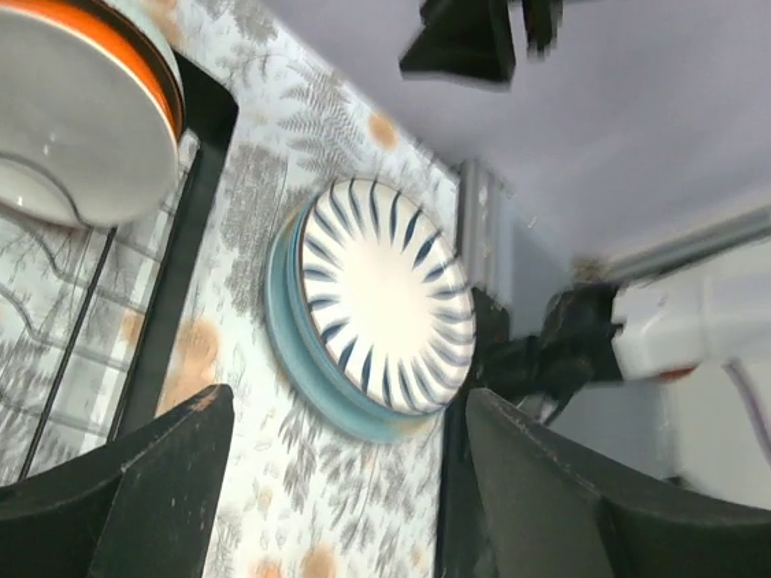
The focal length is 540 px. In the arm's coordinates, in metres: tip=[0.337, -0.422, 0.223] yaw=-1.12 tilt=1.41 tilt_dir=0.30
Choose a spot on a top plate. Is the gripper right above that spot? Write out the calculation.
Top plate: pixel (386, 295)
Spot straight below the gripper: (97, 493)
Error right in the image ≈ 0.185 m
Error up in the image ≈ 0.179 m
Image right, in the arm's axes = (cos(yaw), sin(yaw)) = (cos(-1.12), sin(-1.12)) = (0.436, -0.900)
Image up, in the arm's axes = (-sin(yaw), cos(yaw)) = (0.900, 0.436)
Move = error right * image right + error up * image up = 0.185 * (0.436, -0.900) + 0.179 * (0.900, 0.436) = (0.242, -0.088) m
New position = tip + move = (0.337, -0.422) + (0.242, -0.088) = (0.579, -0.510) m
Length of the move = sqrt(0.242^2 + (-0.088)^2) = 0.258 m
Lined up (within 0.02 m)? 0.258 >= 0.02, so no
